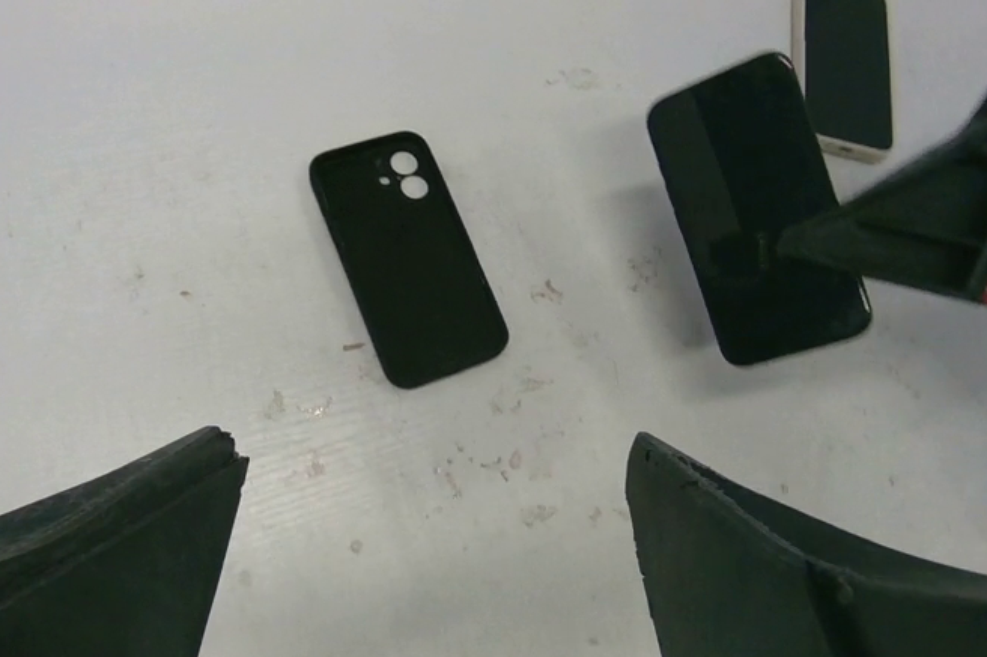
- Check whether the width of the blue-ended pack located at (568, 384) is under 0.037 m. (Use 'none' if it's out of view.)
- none
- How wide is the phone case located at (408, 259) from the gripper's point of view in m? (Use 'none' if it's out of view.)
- A grasp on the phone case located at (408, 259) requires a jaw opening of about 0.078 m.
